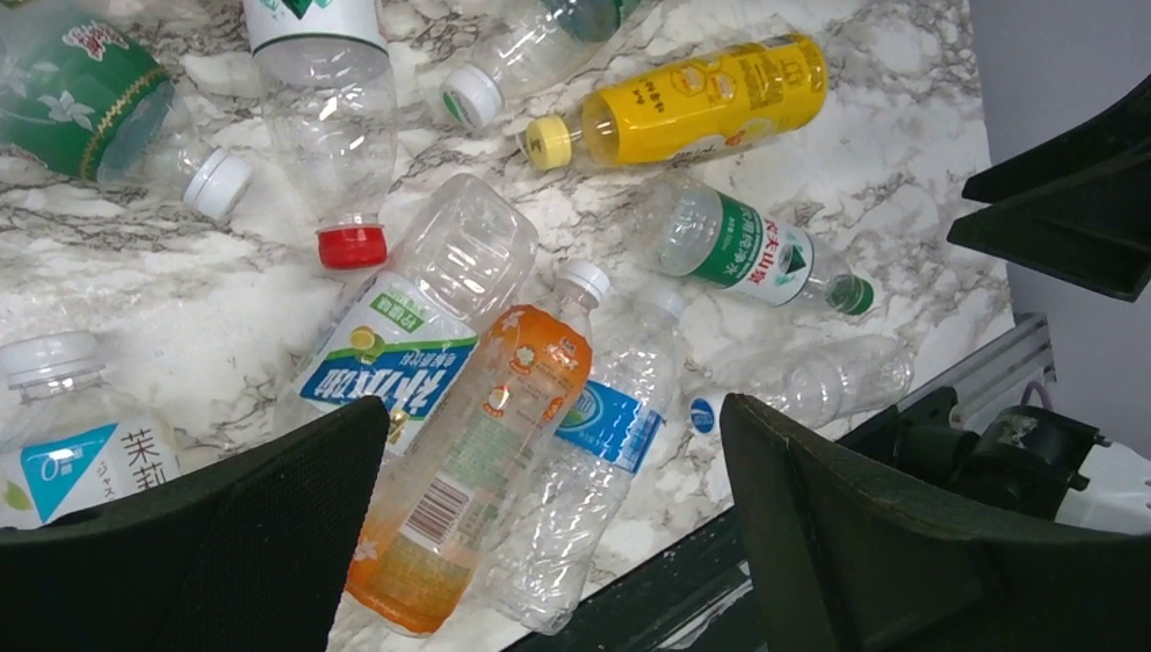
Would the yellow bottle at pixel [725, 98] go between two walls 13 cm apart? True or false? Answer: true
How much distance separates the camera from the green label at pixel [78, 84]? Answer: roughly 21.8 cm
Seen from the camera, which is farther off, the orange bottle at pixel [445, 492] or the yellow bottle at pixel [725, 98]? Answer: the yellow bottle
